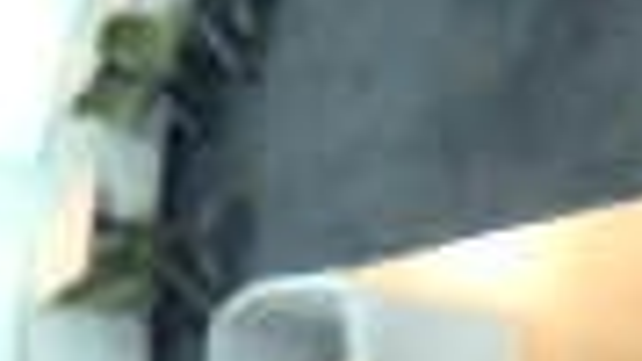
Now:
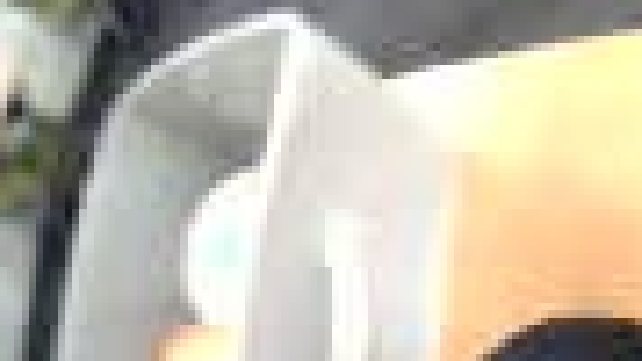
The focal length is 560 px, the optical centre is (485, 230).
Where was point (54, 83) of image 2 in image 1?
[134, 188]
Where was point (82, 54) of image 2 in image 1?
[156, 150]
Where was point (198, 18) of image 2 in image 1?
[257, 105]
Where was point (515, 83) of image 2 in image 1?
[520, 254]
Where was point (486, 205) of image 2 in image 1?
out of view
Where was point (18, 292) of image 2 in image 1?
out of view
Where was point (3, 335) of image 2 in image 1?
out of view
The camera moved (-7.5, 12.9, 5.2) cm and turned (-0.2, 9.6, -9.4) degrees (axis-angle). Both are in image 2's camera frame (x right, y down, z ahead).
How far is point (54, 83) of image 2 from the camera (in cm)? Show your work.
Match in image 1: (134, 188)
Lens distortion: too large to triangulate
Depth by eye ≈ 246.6 cm
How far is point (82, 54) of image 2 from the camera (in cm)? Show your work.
Match in image 1: (156, 150)
Lens distortion: too large to triangulate
Depth by eye ≈ 261.0 cm
